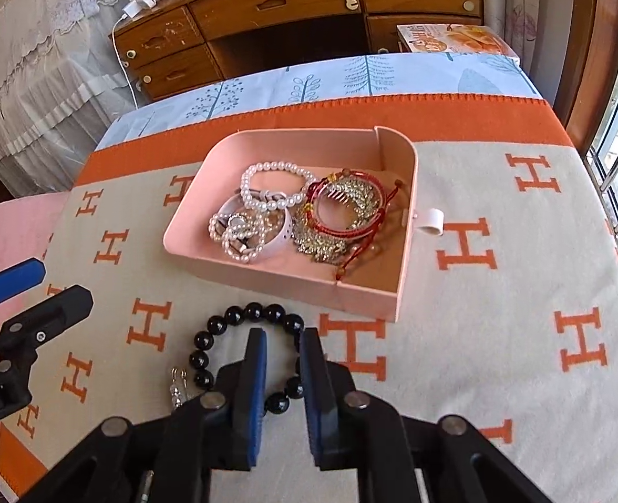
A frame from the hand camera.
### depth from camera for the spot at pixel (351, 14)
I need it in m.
0.759 m.

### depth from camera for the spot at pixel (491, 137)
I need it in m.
0.264 m.

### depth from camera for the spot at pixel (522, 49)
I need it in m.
0.624 m.

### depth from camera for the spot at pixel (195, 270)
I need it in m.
0.244 m.

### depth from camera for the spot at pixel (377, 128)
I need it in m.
0.232 m.

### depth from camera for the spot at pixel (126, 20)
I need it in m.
0.779 m.

